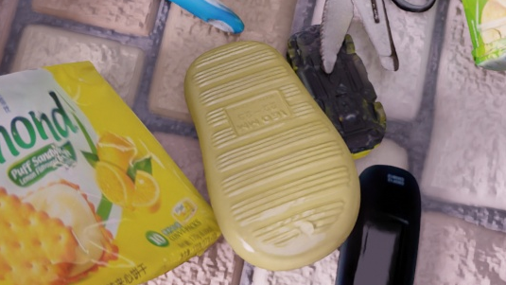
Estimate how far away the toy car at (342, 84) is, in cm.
60.9
